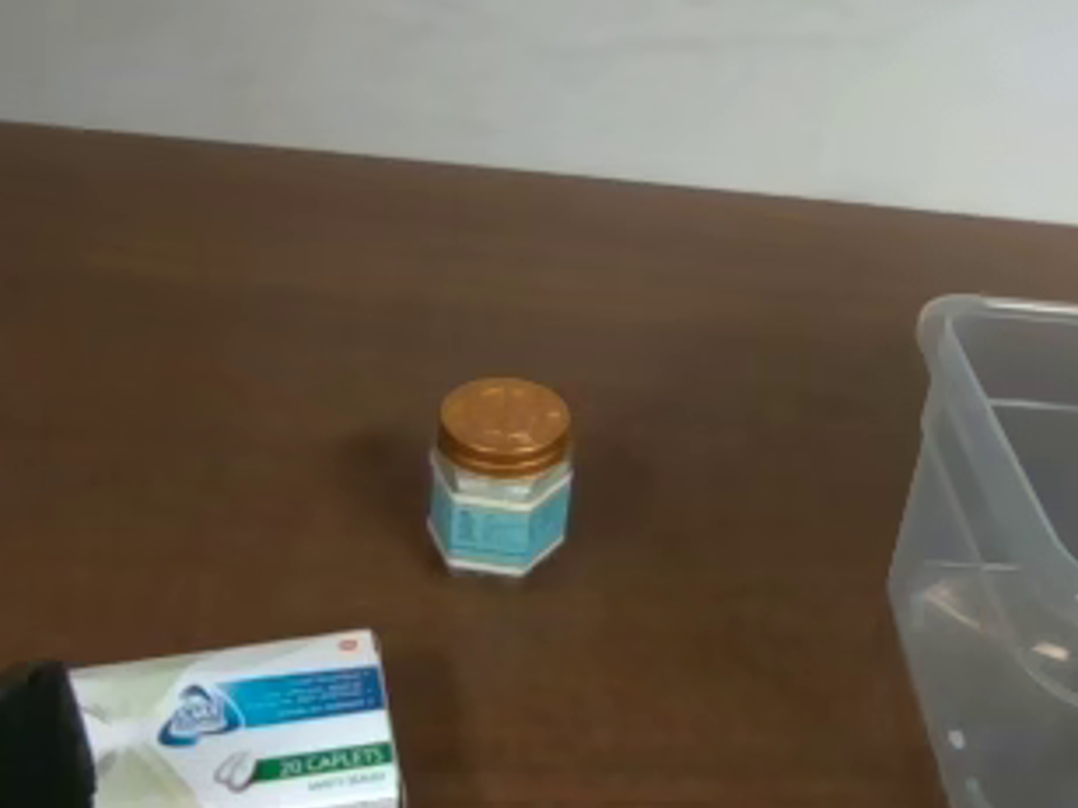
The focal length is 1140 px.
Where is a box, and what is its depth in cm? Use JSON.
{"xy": [243, 732], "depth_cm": 26.1}
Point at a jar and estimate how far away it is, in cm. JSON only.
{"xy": [509, 428], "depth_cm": 33.6}
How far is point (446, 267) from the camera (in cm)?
52.6
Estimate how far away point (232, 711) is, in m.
0.265
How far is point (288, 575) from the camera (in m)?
0.345
